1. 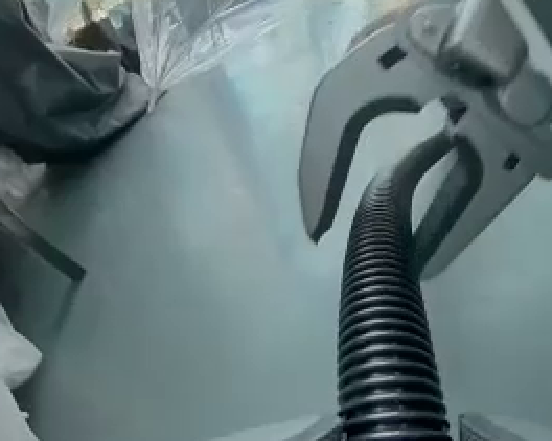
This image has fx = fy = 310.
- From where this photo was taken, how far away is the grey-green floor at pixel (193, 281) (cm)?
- 45.1 centimeters
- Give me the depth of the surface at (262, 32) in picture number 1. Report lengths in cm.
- 105.7 centimeters
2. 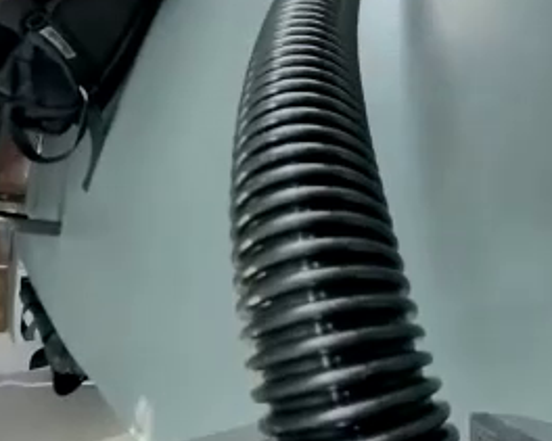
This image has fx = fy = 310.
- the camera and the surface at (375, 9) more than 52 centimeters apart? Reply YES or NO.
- NO
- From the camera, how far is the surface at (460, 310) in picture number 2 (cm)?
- 16.5 centimeters
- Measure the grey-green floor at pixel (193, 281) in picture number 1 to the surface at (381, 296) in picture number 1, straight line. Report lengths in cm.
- 36.9 centimeters
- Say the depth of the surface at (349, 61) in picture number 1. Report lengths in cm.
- 11.6 centimeters
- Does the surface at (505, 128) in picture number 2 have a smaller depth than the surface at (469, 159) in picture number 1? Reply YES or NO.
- NO
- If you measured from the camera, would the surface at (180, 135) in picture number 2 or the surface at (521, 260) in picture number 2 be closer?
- The surface at (521, 260) in picture number 2
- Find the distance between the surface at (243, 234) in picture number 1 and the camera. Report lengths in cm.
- 47.4 centimeters
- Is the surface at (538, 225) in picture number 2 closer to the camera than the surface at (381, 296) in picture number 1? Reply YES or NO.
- NO
